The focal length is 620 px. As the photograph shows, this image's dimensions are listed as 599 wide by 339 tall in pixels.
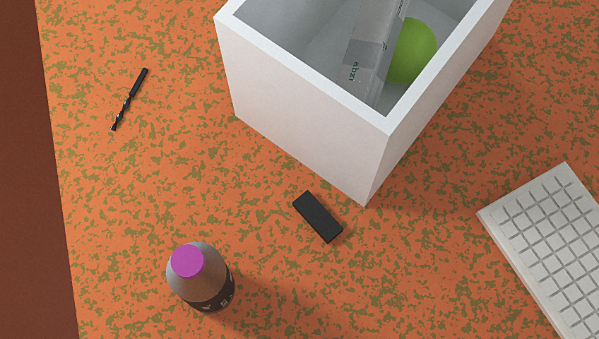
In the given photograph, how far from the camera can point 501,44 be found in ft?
2.694

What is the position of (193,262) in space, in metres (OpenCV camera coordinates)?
(-0.096, 0.084, 0.560)

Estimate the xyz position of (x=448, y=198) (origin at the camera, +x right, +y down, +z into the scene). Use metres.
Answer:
(0.180, 0.036, 0.748)

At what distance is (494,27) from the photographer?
30.07 inches

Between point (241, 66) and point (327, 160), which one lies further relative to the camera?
point (327, 160)

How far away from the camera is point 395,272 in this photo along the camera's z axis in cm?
71.8

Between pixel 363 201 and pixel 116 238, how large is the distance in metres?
0.295

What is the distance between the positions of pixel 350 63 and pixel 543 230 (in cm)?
29.6

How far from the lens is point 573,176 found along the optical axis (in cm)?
74.4

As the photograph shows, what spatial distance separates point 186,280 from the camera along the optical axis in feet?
1.885

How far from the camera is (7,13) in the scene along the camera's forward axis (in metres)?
1.581

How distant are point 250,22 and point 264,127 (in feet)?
0.513

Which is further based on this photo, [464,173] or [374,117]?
[464,173]

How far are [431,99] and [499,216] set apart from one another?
0.176 m

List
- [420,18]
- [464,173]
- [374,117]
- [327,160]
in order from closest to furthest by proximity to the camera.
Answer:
[374,117]
[327,160]
[464,173]
[420,18]

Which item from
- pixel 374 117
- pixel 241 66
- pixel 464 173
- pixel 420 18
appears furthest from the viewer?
pixel 420 18

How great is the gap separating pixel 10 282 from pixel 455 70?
110.3cm

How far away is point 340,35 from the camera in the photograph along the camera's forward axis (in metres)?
0.822

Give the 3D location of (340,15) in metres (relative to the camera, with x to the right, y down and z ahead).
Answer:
(0.056, -0.207, 0.832)

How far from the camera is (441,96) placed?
0.727 m

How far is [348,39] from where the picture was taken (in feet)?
2.689

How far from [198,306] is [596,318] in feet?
1.433

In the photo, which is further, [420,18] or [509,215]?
[420,18]
